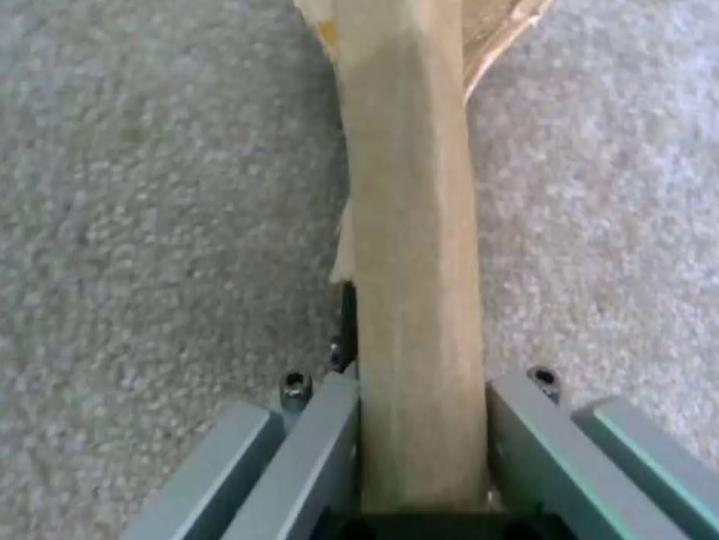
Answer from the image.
Identify the one closer to the camera: pixel column 524, row 409 or pixel column 102, row 337. Format: JSON Answer: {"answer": "pixel column 524, row 409"}
distance from camera to pixel column 159, row 114 in cm? Format: JSON Answer: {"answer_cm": 11}
Quick one: pixel column 174, row 203 nearer the lens than pixel column 326, row 419? Format: JSON Answer: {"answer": false}
